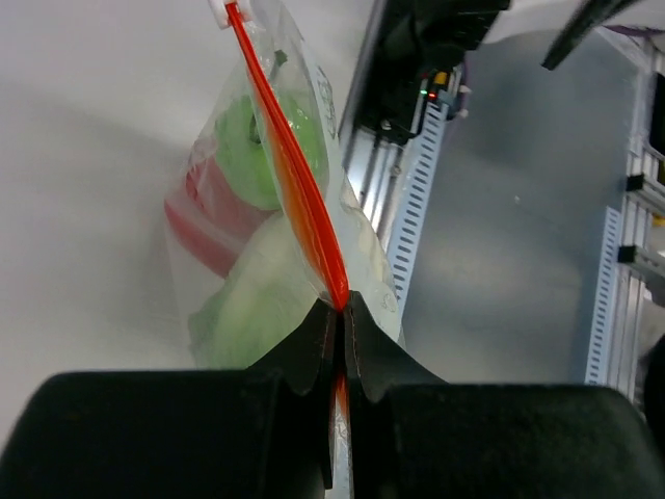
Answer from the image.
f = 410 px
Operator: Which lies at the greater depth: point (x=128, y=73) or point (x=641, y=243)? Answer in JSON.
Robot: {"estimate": "point (x=641, y=243)"}
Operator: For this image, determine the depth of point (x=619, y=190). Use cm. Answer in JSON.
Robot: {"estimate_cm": 66.0}
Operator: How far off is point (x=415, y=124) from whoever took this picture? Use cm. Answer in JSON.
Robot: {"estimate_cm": 46.4}
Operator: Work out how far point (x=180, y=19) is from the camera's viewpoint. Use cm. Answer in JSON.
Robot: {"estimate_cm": 37.1}
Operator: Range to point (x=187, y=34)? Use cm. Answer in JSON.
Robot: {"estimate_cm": 37.3}
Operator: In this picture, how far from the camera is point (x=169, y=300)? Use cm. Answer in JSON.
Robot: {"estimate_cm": 35.2}
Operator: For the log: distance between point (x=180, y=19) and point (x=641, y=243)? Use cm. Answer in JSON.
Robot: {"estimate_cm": 75.2}
